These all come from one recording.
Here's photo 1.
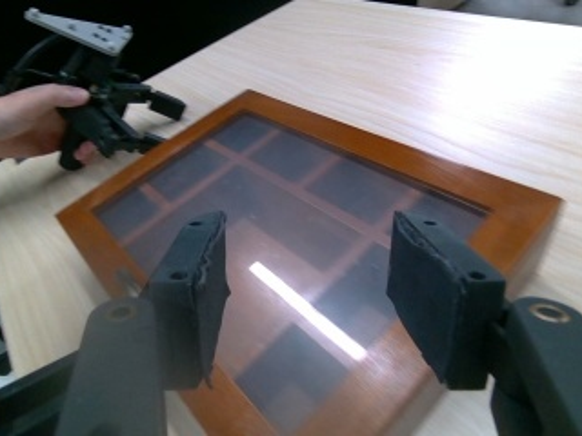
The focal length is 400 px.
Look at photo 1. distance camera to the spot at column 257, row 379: 17.4 cm
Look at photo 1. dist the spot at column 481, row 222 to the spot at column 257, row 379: 13.6 cm
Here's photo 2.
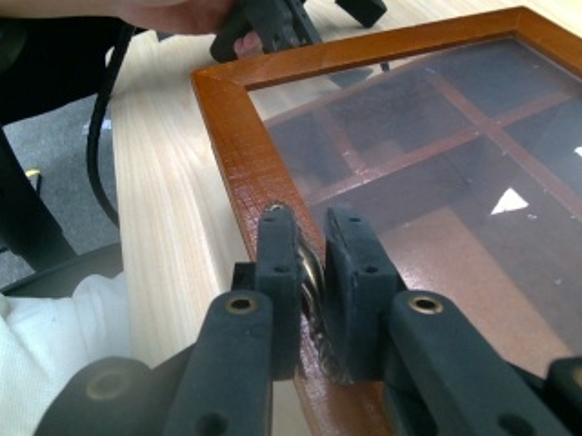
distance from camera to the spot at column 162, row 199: 28.8 cm
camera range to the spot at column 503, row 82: 21.1 cm
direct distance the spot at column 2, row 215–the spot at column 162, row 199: 24.8 cm
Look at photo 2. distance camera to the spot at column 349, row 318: 8.1 cm
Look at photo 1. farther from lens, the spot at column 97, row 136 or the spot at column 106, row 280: The spot at column 97, row 136
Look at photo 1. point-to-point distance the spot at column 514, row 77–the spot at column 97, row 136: 40.4 cm
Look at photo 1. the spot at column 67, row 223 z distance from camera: 28.1 cm
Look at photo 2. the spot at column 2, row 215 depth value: 41.0 cm
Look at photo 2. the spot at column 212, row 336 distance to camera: 6.3 cm
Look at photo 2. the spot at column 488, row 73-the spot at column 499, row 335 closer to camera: The spot at column 499, row 335
